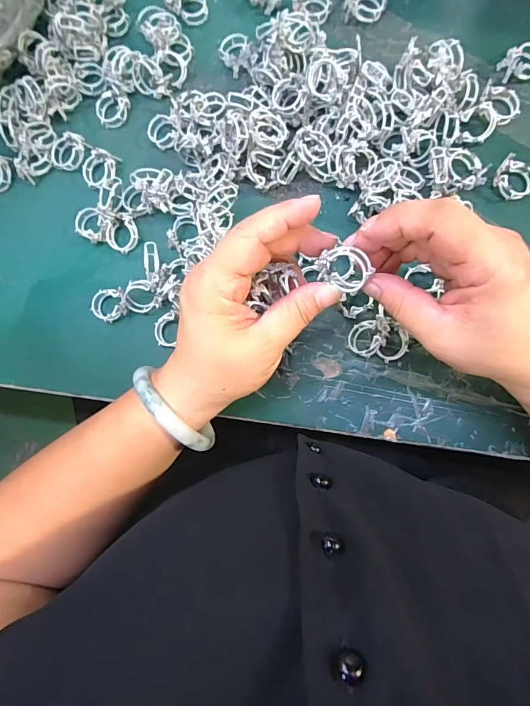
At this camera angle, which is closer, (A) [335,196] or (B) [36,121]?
(A) [335,196]

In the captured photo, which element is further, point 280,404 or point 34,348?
point 34,348

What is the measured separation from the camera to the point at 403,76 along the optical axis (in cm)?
29.2

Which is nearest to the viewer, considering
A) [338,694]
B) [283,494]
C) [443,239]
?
[338,694]

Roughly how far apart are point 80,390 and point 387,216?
27.2cm

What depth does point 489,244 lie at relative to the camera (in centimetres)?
16.8

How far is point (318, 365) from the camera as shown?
0.977 feet

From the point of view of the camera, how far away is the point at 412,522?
0.634ft

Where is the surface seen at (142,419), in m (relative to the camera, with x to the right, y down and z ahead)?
(-0.071, 0.040, 0.232)

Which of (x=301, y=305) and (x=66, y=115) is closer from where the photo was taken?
(x=301, y=305)

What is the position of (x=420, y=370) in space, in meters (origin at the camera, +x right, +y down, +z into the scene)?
(0.120, 0.014, 0.287)

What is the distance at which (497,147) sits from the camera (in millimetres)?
295

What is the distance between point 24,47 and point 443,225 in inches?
15.39

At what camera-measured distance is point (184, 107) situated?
1.101 ft

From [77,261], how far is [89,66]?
0.171m

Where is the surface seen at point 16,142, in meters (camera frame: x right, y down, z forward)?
(-0.203, -0.172, 0.340)

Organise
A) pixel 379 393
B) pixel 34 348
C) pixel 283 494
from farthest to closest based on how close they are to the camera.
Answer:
pixel 34 348
pixel 379 393
pixel 283 494

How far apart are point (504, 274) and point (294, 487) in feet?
0.484

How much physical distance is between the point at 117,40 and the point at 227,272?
30.4 centimetres

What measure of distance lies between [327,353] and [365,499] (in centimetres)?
12.0

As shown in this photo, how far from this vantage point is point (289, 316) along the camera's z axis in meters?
0.214

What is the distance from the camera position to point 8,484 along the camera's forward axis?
25.0cm

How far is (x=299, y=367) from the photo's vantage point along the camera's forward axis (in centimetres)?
30.0
